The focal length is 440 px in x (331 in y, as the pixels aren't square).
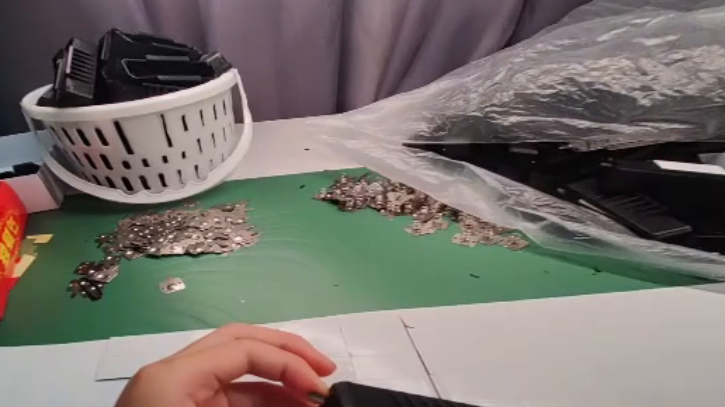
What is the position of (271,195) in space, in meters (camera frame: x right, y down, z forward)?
(-0.076, -0.009, 0.358)

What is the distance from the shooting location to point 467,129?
1.113 feet

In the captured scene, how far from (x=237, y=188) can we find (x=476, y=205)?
0.622ft

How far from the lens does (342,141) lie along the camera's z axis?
1.117ft

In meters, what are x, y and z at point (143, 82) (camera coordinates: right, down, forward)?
(-0.149, -0.112, 0.276)

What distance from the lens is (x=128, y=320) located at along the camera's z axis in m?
0.22

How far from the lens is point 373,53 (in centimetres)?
50.0

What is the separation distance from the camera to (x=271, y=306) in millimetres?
238

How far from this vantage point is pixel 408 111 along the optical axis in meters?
0.37

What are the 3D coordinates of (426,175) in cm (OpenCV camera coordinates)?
(4.1, -2.5, 32.3)

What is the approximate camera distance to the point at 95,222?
31.9cm

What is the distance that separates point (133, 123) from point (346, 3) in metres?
0.30

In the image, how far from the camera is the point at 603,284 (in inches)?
10.53

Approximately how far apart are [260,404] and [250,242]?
0.16 meters

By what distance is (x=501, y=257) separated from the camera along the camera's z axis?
287 mm
